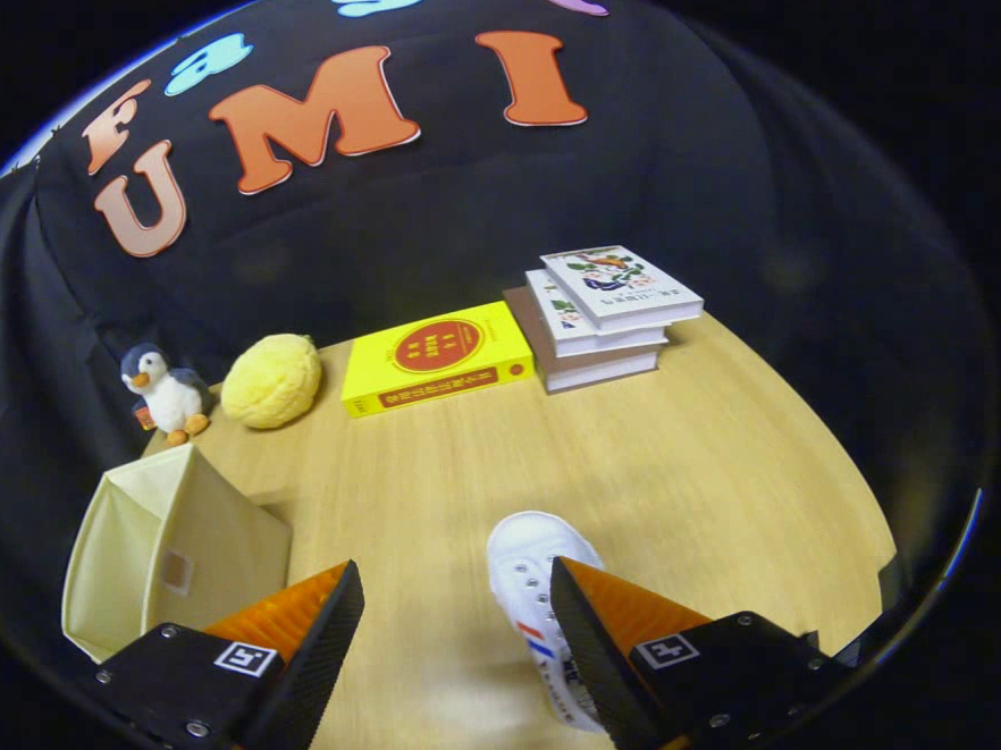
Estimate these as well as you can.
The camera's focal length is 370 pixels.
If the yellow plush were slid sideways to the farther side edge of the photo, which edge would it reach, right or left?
right
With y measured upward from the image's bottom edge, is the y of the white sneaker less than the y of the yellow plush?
yes
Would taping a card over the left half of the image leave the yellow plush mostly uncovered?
no
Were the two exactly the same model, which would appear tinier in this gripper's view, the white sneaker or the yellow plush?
the yellow plush
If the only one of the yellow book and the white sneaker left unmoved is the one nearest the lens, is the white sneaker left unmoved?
yes
